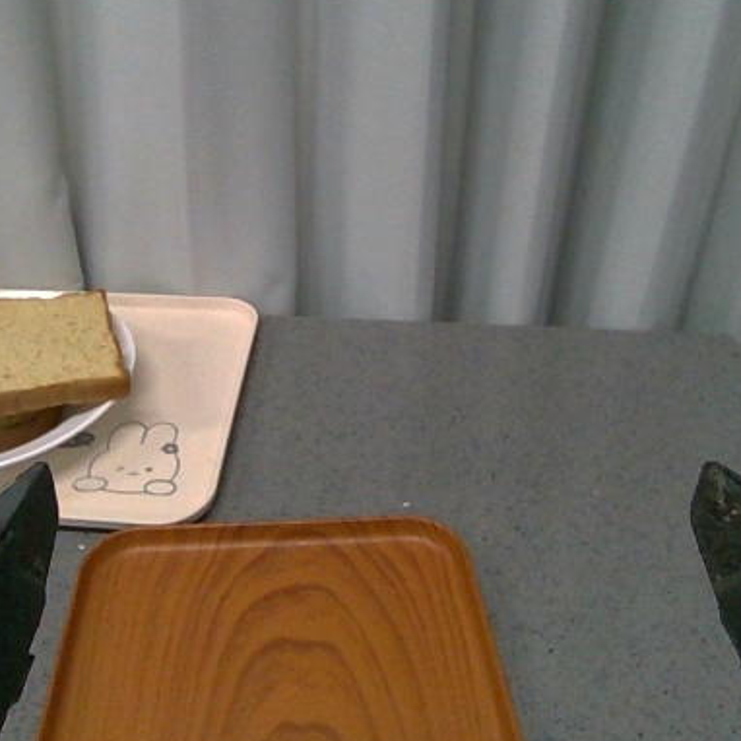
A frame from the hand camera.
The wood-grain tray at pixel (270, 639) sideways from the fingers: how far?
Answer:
2.2 cm to the left.
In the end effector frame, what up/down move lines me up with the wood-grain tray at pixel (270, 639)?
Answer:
28.0 cm down.
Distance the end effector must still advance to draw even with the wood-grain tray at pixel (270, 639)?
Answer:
About 18.5 cm.
